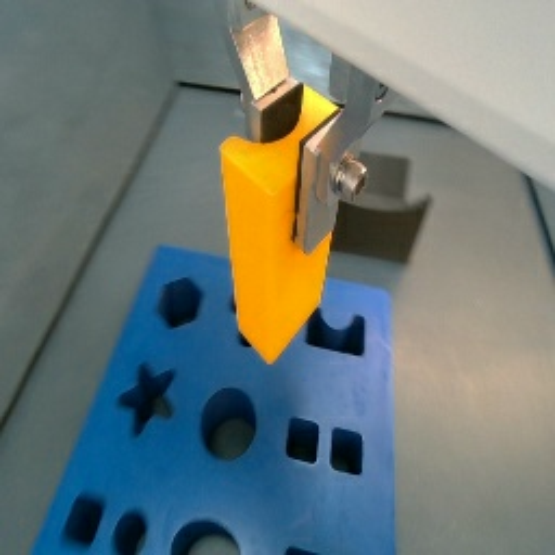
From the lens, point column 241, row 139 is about 0.130 metres away.
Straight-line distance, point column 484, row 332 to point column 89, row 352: 0.401 metres.
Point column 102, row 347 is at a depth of 0.337 metres.
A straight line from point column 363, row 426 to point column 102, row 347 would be 0.253 metres long.
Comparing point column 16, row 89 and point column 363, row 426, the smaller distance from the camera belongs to point column 363, row 426.
